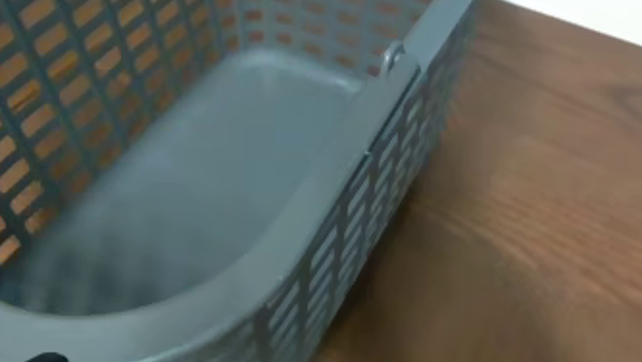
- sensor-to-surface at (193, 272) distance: 487 millimetres.
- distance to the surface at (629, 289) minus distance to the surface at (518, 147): -101 millimetres.
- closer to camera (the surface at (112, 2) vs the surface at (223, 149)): The surface at (112, 2).
